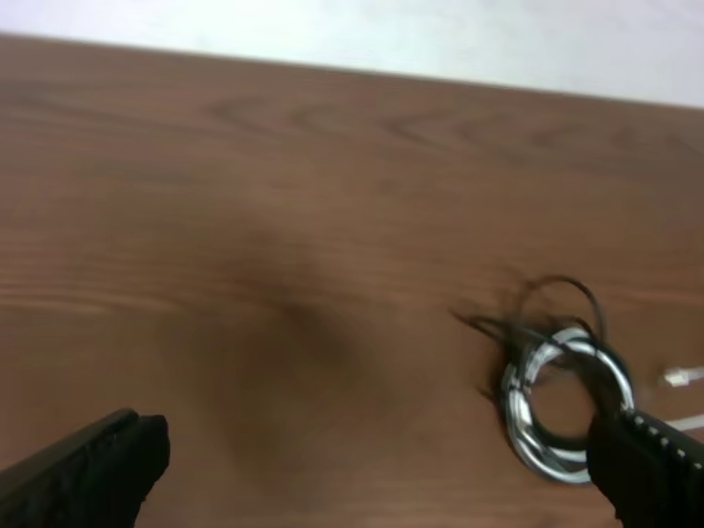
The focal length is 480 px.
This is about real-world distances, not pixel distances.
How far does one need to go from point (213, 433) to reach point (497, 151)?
1.455 feet

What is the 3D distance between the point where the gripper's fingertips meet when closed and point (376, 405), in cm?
30.3

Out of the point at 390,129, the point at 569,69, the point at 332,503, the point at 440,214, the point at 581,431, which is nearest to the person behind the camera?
the point at 332,503

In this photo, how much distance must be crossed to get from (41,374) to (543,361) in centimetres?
39.2

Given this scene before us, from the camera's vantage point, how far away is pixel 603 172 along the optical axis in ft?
1.918

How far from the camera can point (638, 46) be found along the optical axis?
2.014 ft

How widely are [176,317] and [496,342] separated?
11.08 inches

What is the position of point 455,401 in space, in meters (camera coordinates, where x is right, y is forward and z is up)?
(0.088, 0.396, -0.115)

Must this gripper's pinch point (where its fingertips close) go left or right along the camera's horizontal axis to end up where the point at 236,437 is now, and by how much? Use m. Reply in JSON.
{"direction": "left", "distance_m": 0.090}

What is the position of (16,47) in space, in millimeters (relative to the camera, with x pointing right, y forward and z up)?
(-376, 554, 244)

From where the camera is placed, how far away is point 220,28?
0.564 m

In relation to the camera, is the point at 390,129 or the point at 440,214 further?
the point at 390,129

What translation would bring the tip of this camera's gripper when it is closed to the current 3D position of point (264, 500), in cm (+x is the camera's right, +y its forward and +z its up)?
(-6.6, 24.4, -13.4)

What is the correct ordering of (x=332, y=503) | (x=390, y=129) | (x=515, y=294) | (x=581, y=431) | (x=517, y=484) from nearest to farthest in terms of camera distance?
1. (x=332, y=503)
2. (x=517, y=484)
3. (x=581, y=431)
4. (x=515, y=294)
5. (x=390, y=129)

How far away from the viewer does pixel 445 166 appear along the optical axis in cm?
54.8

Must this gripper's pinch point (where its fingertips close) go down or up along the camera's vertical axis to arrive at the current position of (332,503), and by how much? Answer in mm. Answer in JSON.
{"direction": "down", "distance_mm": 139}

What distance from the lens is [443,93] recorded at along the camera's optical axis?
0.624 m

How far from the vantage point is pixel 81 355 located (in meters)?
0.378

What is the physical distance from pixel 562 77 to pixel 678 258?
294mm

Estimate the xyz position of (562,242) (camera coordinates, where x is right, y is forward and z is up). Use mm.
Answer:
(232, 511, 23)

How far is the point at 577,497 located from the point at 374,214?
0.311 meters

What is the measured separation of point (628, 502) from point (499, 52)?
631 mm

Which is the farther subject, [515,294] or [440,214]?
[440,214]

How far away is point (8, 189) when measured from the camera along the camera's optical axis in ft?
1.478

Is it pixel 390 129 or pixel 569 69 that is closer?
pixel 390 129

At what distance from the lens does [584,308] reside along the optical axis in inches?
18.37

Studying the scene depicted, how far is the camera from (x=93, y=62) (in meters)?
0.560
